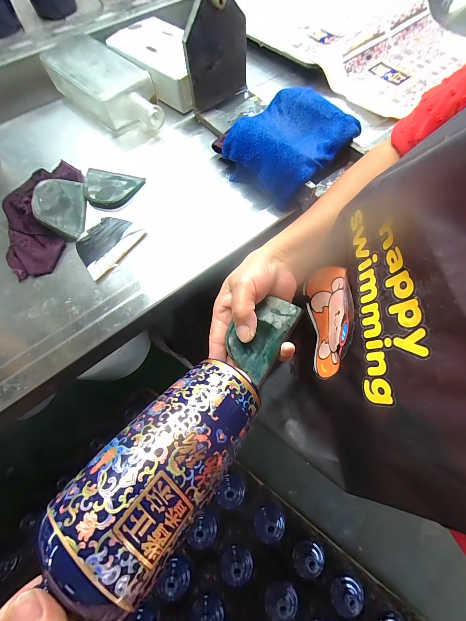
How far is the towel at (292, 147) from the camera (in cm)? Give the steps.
Edge pixels: (230, 181), (319, 93)
Physical span: about 16.6 cm
Span in the image = sqrt((319 - 230)^2 + (181 - 93)^2) = 125 px
Focal length: about 260 px
Distance = focal length * physical span / span in the image = 260 * 16.6 / 125 = 34.5 cm
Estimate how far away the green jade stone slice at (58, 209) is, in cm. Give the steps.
Edge pixels: (68, 180), (68, 241)
Physical span: about 7.7 cm
Span in the image = 241 - 180 = 61 px
Distance = focal length * physical span / span in the image = 260 * 7.7 / 61 = 32.8 cm
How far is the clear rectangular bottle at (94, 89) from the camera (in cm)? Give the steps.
Edge pixels: (47, 49), (159, 130)
Physical span: about 21.3 cm
Span in the image = sqrt((159 - 47)^2 + (130 - 49)^2) = 138 px
Distance = focal length * physical span / span in the image = 260 * 21.3 / 138 = 40.1 cm
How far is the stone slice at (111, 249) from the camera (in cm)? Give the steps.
Edge pixels: (93, 280), (144, 229)
Physical span: about 8.8 cm
Span in the image = sqrt((144 - 93)^2 + (280 - 229)^2) = 72 px
Distance = focal length * physical span / span in the image = 260 * 8.8 / 72 = 31.8 cm
